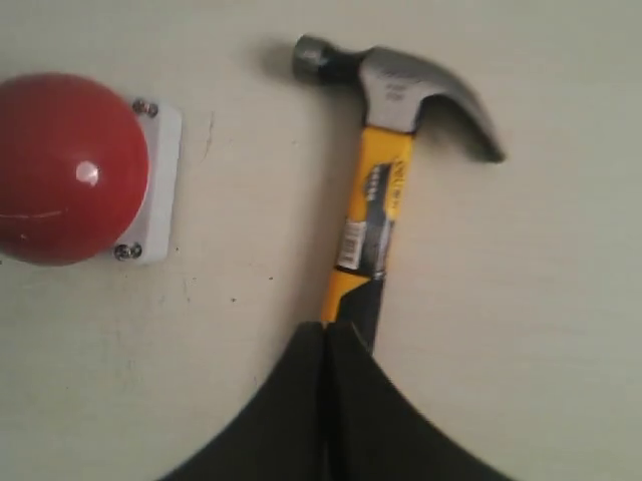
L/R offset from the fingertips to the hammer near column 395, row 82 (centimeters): right 3.5
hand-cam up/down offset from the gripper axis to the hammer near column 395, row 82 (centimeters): up 5.4
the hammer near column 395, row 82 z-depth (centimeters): 22.9
